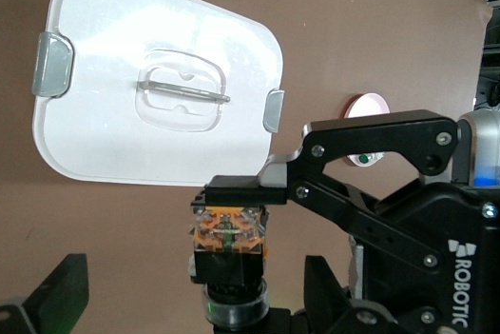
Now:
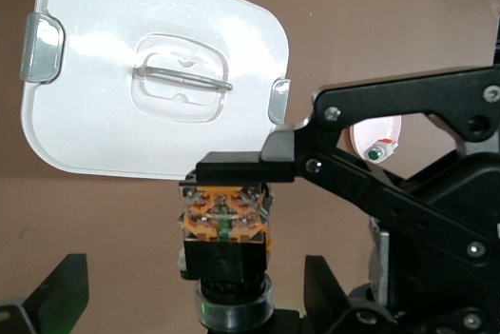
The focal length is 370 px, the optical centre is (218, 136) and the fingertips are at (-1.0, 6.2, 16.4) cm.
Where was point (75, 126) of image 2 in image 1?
[83, 137]
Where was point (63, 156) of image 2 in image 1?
[71, 165]
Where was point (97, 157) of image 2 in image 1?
[103, 165]
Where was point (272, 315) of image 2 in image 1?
[267, 313]
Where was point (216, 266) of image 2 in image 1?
[221, 272]
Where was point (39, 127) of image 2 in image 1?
[50, 139]
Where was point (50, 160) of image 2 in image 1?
[60, 168]
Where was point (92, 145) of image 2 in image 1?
[99, 154]
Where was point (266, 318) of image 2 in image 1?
[262, 315]
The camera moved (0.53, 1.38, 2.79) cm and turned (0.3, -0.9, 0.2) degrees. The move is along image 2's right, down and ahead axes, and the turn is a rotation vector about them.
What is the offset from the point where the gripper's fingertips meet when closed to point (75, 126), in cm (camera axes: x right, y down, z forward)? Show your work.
Match in image 1: (83, 137)
Lens distortion: small
Without the rotation = (83, 137) rotated by (-0.3, 0.9, -0.2) degrees = (90, 139)
Disparity in x = 90 - 75 = 15 px
Pixels from centre = 90 - 218 = -128 px
Depth = (focal length * move right - pixels from centre * move ahead) / disparity = (370 * 0.53 - (-128) * 2.79) / 15 = (196.1 - (-357.12)) / 15 = 553.22 / 15 = 36.9 cm
Right of the camera = (x - centre x) * depth / focal length = (75 - 218) * 36.9 / 370 = -14.3 cm
Down from the camera = (y - centre y) * depth / focal length = (126 - 136) * 36.9 / 370 = -1.0 cm
From the fingertips = (right, down, depth) - fingertips = (-14.3, -1.0, 36.9) - (-1.0, 6.2, 16.4) = (-13.3, -7.2, 20.5) cm
Between the fingers? no
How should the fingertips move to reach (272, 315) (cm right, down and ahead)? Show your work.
Match in image 1: (267, 313)
Lens distortion: small
Without the rotation = (267, 313) rotated by (-0.3, 0.9, -0.2) degrees = (274, 316)
Disparity in x = 274 - 272 = 2 px, too small to triangulate
Estimated depth: about 15.1 cm
Right of the camera = (x - centre x) * depth / focal length = (272 - 218) * 15.1 / 370 = 2.2 cm
Down from the camera = (y - centre y) * depth / focal length = (315 - 136) * 15.1 / 370 = 7.3 cm
From the fingertips = (right, down, depth) - fingertips = (2.2, 7.3, 15.1) - (-1.0, 6.2, 16.4) = (3.2, 1.1, -1.3) cm
Between the fingers? maybe
